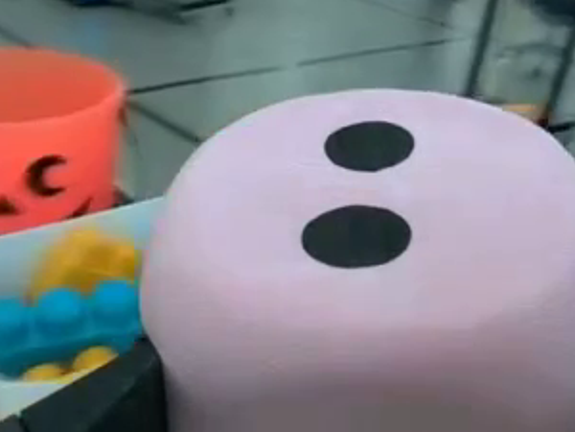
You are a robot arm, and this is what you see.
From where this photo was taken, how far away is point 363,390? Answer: Roughly 8.4 centimeters
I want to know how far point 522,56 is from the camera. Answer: Roughly 338.5 centimeters
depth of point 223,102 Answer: Roughly 326.1 centimeters
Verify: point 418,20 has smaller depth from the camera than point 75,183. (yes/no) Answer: No
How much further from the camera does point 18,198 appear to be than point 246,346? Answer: Roughly 36.4 centimeters
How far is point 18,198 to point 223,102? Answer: Roughly 286.8 centimeters
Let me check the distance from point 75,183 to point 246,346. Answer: Roughly 41.5 centimeters
